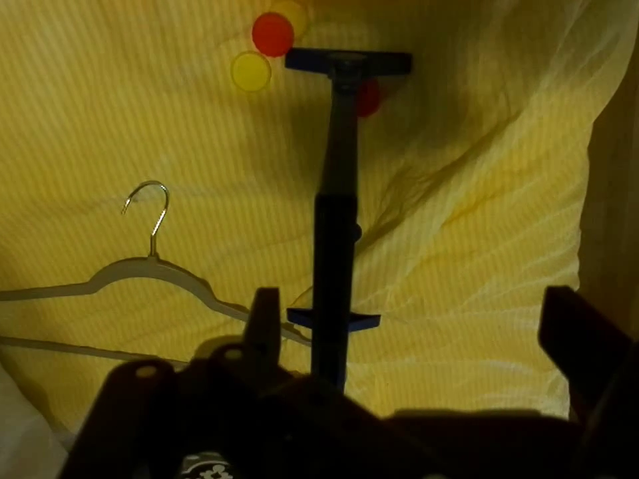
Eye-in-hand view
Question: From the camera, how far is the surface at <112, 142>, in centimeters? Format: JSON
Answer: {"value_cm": 41.4}

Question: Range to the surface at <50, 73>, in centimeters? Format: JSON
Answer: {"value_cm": 38.2}

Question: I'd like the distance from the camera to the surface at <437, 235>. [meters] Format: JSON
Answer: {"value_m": 0.457}

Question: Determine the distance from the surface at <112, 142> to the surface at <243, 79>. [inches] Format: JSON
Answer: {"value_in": 4.9}

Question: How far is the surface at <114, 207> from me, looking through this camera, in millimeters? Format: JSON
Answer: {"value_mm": 447}

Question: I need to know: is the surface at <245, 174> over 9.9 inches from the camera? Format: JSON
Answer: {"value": true}

